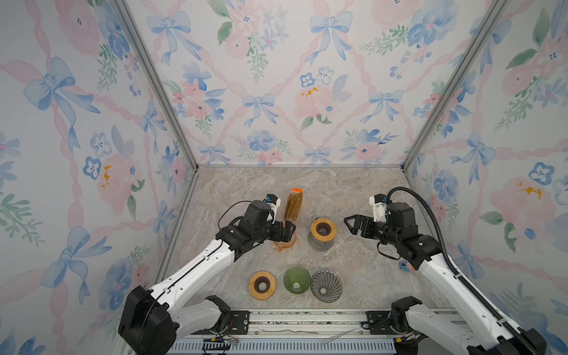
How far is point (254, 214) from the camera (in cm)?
59.7
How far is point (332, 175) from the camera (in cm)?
121.6
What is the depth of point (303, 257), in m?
0.911
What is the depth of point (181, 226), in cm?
102.3
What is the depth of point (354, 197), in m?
1.116
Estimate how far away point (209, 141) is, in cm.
115.8
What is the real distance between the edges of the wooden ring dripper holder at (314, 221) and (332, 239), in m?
0.098
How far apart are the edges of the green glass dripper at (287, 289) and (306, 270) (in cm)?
9.8
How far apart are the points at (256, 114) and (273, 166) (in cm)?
32.2
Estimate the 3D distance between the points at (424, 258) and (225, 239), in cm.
48.4
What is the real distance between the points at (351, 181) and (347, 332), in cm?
69.6
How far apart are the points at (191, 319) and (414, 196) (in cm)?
63.0
